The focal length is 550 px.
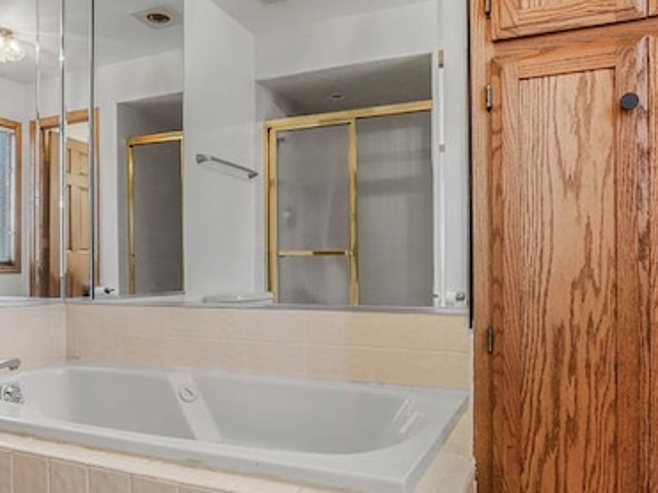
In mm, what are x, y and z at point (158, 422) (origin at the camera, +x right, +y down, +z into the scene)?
(-662, 685, 2094)

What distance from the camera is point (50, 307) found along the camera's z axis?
2414 mm

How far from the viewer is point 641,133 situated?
4.18 feet

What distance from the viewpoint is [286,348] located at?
2029 mm

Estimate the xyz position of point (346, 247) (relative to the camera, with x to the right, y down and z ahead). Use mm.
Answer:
(63, 5, 2093)

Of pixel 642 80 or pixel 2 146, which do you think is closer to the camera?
pixel 642 80

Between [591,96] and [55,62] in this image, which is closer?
[591,96]

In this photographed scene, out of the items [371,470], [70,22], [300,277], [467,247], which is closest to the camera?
[371,470]

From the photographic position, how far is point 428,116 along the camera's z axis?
1973mm

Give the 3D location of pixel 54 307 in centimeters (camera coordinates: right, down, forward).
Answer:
(-124, 28, 243)

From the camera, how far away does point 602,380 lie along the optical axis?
1.29 metres

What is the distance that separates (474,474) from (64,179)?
7.07 ft

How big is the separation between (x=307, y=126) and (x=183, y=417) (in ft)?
3.98

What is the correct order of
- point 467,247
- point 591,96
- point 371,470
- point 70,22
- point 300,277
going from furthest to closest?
point 70,22 → point 300,277 → point 467,247 → point 591,96 → point 371,470

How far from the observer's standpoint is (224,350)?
2.14 meters

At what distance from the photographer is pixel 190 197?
250 centimetres

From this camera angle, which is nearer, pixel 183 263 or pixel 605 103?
pixel 605 103

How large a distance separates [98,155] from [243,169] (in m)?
0.79

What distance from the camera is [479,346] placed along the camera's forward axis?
1.39 meters

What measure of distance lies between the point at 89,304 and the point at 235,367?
0.81 meters

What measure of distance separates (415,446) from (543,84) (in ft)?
2.95

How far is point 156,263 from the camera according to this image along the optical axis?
2510 millimetres

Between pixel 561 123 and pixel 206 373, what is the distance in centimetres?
151
